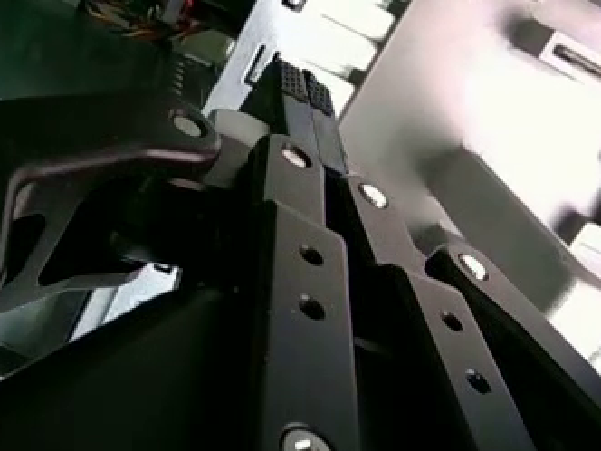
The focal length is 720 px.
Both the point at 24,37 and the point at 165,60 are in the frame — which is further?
the point at 165,60

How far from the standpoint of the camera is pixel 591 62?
1.143ft

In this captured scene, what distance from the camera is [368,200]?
13.4 centimetres

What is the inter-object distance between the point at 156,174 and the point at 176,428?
48mm

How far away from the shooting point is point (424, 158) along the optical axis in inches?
15.10

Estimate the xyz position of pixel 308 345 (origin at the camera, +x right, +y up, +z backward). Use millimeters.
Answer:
(1, -13, -80)

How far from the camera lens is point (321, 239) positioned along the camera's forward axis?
10.1cm

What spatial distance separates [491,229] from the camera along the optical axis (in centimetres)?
32.5

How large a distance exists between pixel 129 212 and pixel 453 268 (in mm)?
54

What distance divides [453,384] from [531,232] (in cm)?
22.4

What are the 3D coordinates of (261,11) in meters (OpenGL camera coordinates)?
(-0.010, 0.053, -0.174)

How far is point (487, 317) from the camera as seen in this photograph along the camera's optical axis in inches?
4.58

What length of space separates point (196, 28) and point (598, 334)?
179 millimetres

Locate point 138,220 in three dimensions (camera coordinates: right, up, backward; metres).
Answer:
(-0.025, 0.001, -0.111)

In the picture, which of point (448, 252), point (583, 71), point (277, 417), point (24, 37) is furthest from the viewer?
point (583, 71)

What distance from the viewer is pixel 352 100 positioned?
36.7cm

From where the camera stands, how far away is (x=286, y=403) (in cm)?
7.1

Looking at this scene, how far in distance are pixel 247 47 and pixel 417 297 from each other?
0.100 meters

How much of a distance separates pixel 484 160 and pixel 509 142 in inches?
1.04

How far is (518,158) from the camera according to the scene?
0.389m

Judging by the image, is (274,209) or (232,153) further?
(232,153)

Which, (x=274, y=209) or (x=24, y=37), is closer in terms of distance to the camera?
(x=274, y=209)

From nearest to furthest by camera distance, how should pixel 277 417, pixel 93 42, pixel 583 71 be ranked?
pixel 277 417 → pixel 93 42 → pixel 583 71
